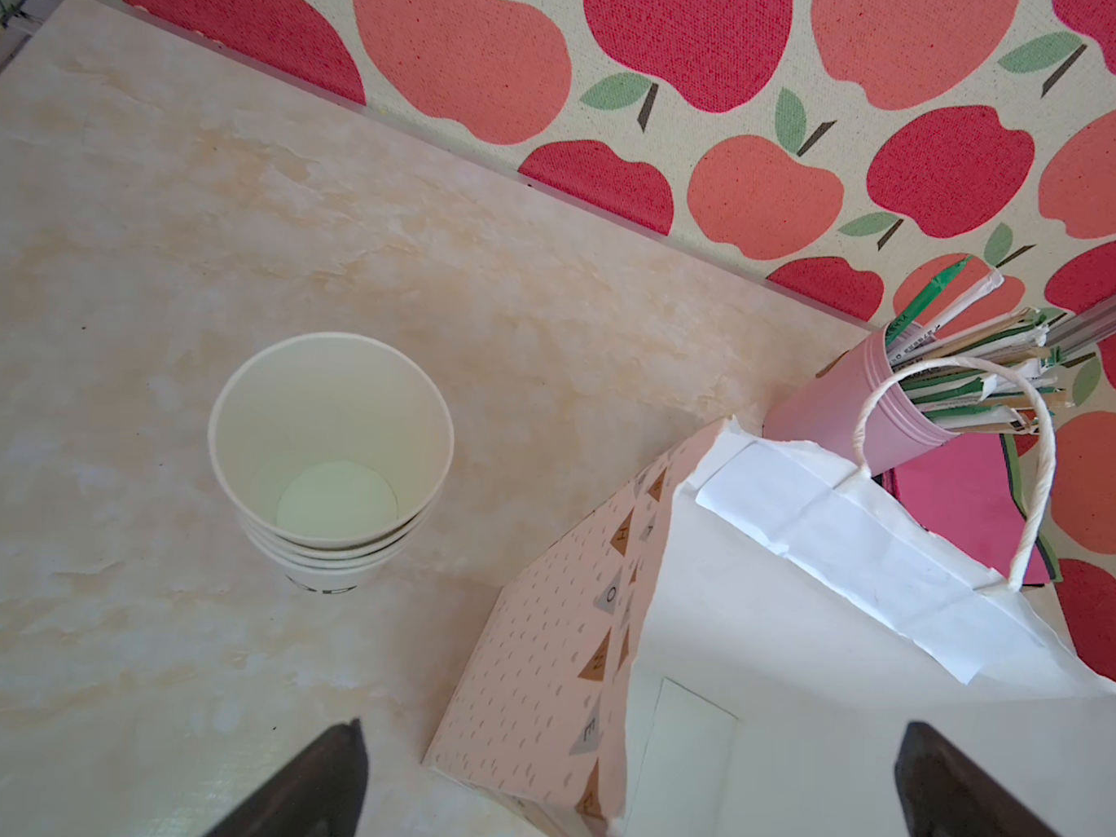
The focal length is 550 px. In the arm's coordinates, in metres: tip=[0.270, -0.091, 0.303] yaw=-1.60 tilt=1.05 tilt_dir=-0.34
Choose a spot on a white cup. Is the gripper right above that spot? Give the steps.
White cup: pixel (328, 430)
Going straight down, the gripper lands at: (400, 756)
Error right in the picture ≈ -0.073 m
Error up in the picture ≈ 0.140 m
Picture right, in the arm's axes = (cos(yaw), sin(yaw)) = (cos(-1.60), sin(-1.60)) = (-0.029, -1.000)
Picture up, in the arm's axes = (-sin(yaw), cos(yaw)) = (1.000, -0.029)
Move = error right * picture right + error up * picture up = -0.073 * (-0.029, -1.000) + 0.140 * (1.000, -0.029) = (0.142, 0.069) m
Target = tip + move = (0.270, -0.091) + (0.142, 0.069) = (0.412, -0.022) m
Distance to move = sqrt(0.142^2 + 0.069^2) = 0.158 m
Lined up (within 0.02 m)? 0.158 >= 0.02, so no
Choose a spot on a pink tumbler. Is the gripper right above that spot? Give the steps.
Pink tumbler: pixel (817, 416)
Going straight down, the gripper lands at: (400, 756)
Error right in the picture ≈ 0.305 m
Error up in the picture ≈ 0.257 m
Picture right, in the arm's axes = (cos(yaw), sin(yaw)) = (cos(-1.60), sin(-1.60)) = (-0.029, -1.000)
Picture up, in the arm's axes = (-sin(yaw), cos(yaw)) = (1.000, -0.029)
Move = error right * picture right + error up * picture up = 0.305 * (-0.029, -1.000) + 0.257 * (1.000, -0.029) = (0.248, -0.312) m
Target = tip + move = (0.270, -0.091) + (0.248, -0.312) = (0.518, -0.403) m
Distance to move = sqrt(0.248^2 + (-0.312)^2) = 0.399 m
Lined up (within 0.02 m)? 0.399 >= 0.02, so no
